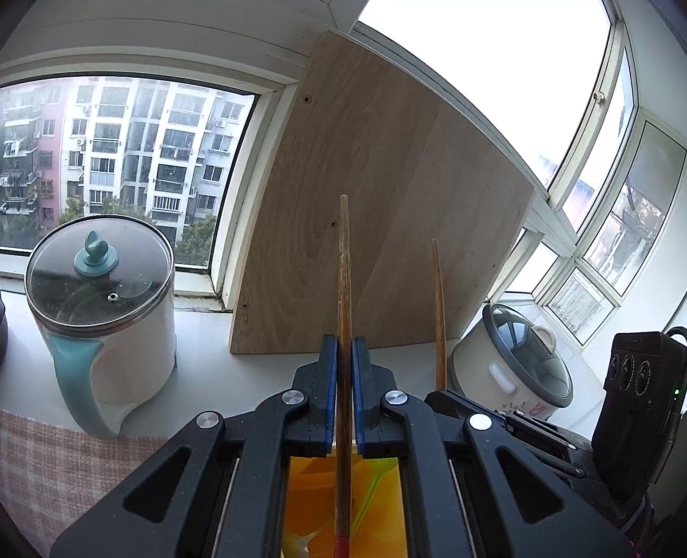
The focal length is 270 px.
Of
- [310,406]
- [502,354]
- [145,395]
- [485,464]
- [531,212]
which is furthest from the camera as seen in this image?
[531,212]

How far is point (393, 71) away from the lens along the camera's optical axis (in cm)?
24.0

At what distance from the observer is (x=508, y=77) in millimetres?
397

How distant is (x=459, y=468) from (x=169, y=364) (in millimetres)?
307

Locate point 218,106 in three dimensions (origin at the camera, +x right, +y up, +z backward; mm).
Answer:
(-159, 219, -272)

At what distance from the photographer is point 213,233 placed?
38.6cm

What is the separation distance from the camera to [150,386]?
0.22 m

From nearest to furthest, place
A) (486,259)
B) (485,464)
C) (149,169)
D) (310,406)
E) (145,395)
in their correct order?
(485,464) → (310,406) → (145,395) → (149,169) → (486,259)

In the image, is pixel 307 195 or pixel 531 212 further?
pixel 531 212

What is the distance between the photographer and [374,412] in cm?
7.7

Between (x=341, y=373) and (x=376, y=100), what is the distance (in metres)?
0.28

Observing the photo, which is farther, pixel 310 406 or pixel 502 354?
pixel 502 354

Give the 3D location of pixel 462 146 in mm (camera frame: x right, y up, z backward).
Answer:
(174, 191, -337)

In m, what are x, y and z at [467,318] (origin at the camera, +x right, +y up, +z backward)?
(0.301, -0.097, -0.614)

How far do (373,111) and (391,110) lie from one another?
2.5 cm

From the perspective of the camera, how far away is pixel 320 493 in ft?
0.79

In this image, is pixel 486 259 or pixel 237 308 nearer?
pixel 237 308

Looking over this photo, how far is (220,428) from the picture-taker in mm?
63

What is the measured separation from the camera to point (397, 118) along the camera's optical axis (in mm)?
276

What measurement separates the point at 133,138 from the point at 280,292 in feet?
0.97

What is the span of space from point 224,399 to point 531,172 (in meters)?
0.88

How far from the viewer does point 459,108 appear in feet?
1.25

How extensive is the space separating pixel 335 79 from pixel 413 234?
9.36 inches
